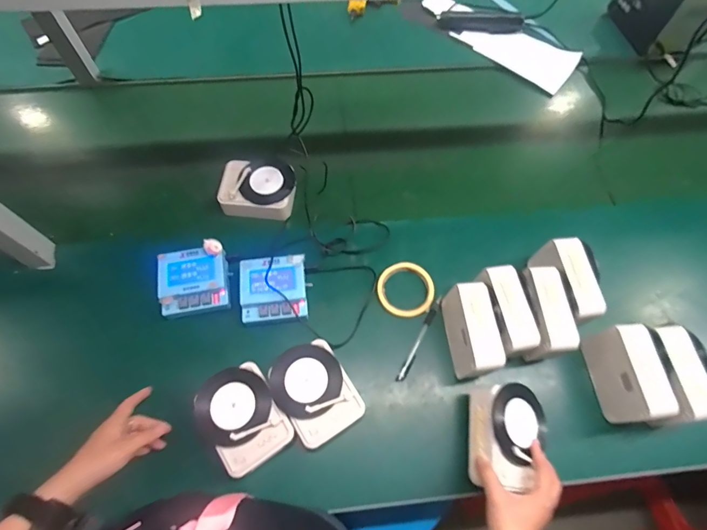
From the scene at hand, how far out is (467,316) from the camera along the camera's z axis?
1.849 ft

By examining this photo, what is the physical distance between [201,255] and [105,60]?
0.746 meters

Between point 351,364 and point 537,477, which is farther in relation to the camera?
point 351,364

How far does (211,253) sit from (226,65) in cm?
81.1

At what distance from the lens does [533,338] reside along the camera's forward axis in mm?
553

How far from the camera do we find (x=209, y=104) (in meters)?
0.932

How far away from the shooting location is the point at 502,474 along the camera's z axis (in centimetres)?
50.0

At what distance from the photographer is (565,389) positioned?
0.657 meters

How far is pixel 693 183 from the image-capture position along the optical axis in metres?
0.777

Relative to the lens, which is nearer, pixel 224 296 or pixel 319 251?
pixel 224 296

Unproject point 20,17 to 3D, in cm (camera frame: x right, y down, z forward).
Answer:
(-72.2, -53.8, 86.3)

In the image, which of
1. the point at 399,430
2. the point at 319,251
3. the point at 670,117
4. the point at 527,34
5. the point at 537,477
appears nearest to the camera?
the point at 537,477

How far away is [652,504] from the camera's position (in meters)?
1.110

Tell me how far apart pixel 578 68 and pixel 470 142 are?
35.3 centimetres

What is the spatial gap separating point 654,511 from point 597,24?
4.284 feet

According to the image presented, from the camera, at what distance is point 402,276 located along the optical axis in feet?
2.219

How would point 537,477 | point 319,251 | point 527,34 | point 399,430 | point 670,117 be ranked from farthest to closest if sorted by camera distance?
point 527,34
point 670,117
point 319,251
point 399,430
point 537,477

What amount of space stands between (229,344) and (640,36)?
3.879 ft

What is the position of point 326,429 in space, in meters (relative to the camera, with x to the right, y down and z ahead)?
(-0.037, 0.226, 0.546)

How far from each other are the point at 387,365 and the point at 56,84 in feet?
3.030

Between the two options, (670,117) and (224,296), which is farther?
(670,117)

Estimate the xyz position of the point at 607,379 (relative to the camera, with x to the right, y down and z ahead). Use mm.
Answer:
(370, 167, 579)

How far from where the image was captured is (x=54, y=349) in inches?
32.36
